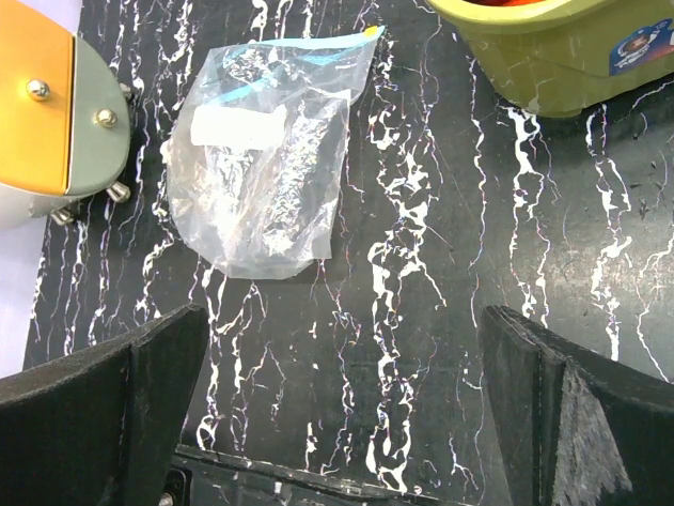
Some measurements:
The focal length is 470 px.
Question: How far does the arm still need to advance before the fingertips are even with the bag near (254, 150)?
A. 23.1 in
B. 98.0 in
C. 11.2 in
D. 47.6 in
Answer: C

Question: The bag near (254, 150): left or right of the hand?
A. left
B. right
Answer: A

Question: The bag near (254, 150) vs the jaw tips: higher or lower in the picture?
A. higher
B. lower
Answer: A

